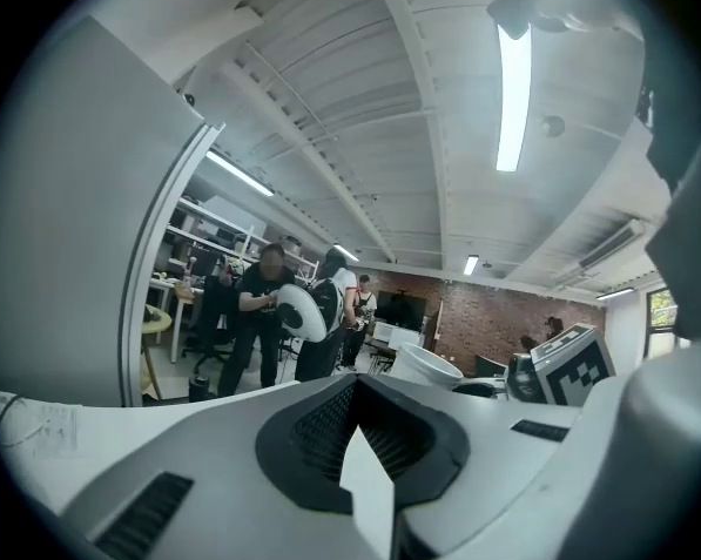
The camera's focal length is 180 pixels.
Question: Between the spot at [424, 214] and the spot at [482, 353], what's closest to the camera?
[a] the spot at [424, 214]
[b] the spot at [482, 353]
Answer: [a]

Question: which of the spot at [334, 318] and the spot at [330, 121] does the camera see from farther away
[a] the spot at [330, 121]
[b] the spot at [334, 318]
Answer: [a]

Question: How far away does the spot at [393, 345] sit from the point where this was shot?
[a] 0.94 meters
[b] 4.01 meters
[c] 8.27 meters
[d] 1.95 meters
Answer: [d]

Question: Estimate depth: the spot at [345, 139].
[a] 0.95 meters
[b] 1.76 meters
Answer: [b]

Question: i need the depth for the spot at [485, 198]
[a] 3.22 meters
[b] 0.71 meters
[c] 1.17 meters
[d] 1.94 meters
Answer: [d]

